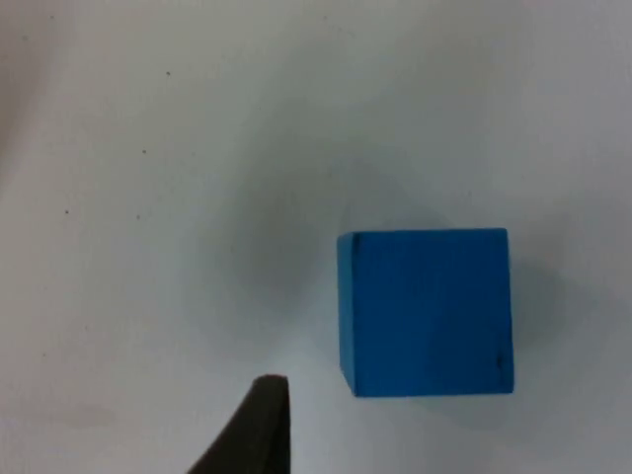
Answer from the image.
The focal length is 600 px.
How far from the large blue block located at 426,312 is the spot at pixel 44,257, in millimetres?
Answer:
~140 millimetres
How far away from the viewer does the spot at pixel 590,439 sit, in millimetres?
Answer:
It's 228 millimetres away.
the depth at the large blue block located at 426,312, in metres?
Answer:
About 0.176 metres from the camera.
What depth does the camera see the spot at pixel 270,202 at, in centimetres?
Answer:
It's 22.6 centimetres away.
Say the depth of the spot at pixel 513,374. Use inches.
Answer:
Roughly 7.0 inches from the viewpoint.
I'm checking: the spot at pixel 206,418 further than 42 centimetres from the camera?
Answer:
No
